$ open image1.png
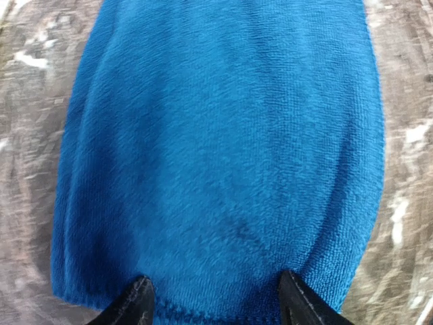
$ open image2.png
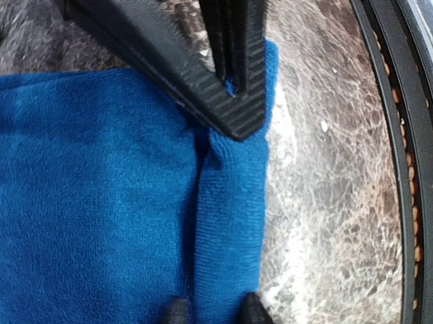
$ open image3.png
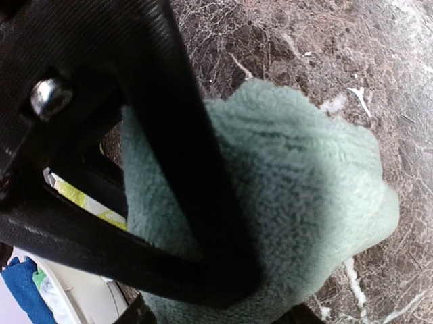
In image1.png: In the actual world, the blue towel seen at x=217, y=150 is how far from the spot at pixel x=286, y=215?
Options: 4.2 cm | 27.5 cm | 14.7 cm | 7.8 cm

4.2 cm

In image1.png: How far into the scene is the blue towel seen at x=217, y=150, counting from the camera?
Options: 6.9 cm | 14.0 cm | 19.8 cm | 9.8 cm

9.8 cm

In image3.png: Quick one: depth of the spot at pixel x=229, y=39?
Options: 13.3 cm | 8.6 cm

13.3 cm

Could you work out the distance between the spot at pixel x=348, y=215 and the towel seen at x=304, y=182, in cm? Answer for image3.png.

1.5 cm

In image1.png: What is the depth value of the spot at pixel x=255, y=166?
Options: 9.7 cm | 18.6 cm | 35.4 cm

9.7 cm

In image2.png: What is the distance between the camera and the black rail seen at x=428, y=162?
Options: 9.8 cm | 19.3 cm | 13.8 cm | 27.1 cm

13.8 cm

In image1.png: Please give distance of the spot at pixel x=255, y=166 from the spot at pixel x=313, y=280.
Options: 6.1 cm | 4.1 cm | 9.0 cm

6.1 cm

